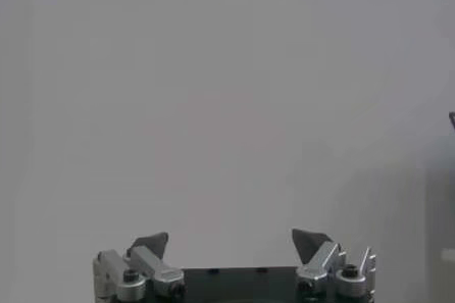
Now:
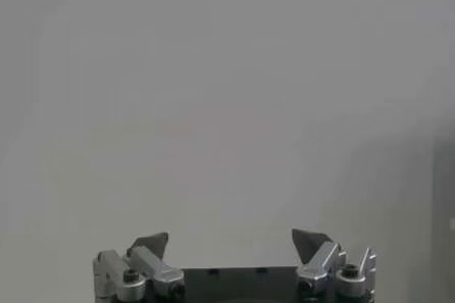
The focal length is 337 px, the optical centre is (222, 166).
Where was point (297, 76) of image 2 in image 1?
[288, 114]
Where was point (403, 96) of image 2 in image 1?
[392, 129]
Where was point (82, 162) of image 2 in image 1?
[86, 202]
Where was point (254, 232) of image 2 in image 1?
[250, 265]
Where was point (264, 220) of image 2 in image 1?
[260, 254]
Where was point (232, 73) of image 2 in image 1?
[225, 115]
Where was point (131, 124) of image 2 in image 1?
[131, 165]
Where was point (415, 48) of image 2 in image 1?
[402, 83]
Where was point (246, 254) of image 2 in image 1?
hidden
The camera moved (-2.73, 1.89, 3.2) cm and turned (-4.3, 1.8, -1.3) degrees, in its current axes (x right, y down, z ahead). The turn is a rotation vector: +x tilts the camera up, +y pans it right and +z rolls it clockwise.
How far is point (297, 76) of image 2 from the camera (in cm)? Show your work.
In image 1: (288, 114)
Lens distortion: small
Without the rotation = (288, 114) rotated by (4.3, -1.8, 1.3) degrees = (279, 90)
Shift in x = 279 − 297 = -18 px
Pixels from centre = 279 − 222 = 57 px
Depth = (focal length × move right − pixels from centre × move ahead) ÷ shift = (337 × (-2.73) − 57 × 3.2) ÷ (-18) = (-920.01 − 182.4) ÷ (-18) = -1102.41 ÷ (-18) = 61.2 cm
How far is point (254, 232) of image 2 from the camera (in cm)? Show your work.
In image 1: (250, 265)
Lens distortion: small
Without the rotation = (250, 265) rotated by (4.3, -1.8, 1.3) degrees = (237, 238)
Shift in x = 237 − 254 = -17 px
Pixels from centre = 237 − 222 = 15 px
Depth = (focal length × move right − pixels from centre × move ahead) ÷ shift = (337 × (-2.73) − 15 × 3.2) ÷ (-17) = (-920.01 − 48) ÷ (-17) = -968.01 ÷ (-17) = 56.9 cm
